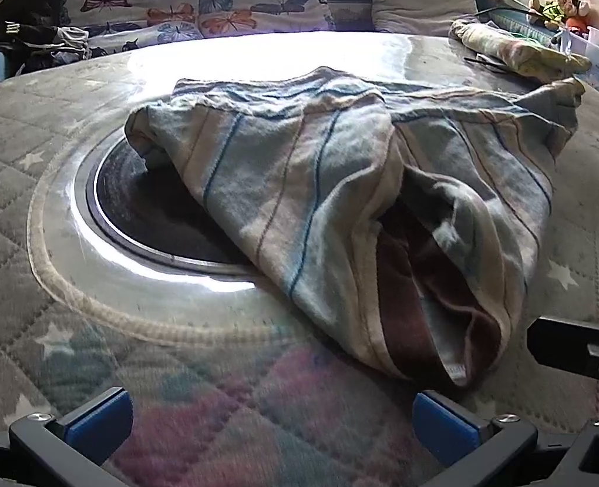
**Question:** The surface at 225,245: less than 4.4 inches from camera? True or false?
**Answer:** false

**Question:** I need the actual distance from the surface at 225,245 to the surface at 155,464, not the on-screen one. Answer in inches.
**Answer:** 5.0 inches

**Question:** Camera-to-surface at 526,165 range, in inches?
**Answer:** 11.5 inches

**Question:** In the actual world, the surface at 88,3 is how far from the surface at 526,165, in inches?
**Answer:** 73.1 inches

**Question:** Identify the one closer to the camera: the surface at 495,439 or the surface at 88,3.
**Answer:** the surface at 495,439

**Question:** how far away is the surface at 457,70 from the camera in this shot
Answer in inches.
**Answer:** 20.4 inches

